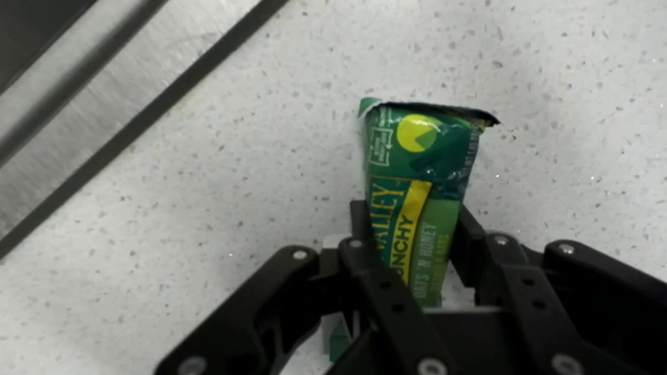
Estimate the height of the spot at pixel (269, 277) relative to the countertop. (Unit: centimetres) 6.8 centimeters
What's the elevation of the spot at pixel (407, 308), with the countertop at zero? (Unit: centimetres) 9.0 centimeters
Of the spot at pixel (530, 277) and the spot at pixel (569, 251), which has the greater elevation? the spot at pixel (530, 277)
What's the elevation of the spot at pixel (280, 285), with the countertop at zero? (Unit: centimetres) 7.2 centimeters
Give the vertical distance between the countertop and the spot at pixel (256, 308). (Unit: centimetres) 8.2 centimeters
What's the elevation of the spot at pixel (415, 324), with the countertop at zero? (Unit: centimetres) 9.6 centimeters
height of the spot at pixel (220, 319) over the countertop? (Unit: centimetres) 8.6 centimeters
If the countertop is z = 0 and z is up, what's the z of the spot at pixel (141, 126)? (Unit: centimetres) 0.0 centimeters
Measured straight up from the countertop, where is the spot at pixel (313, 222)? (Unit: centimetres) 0.0 centimeters
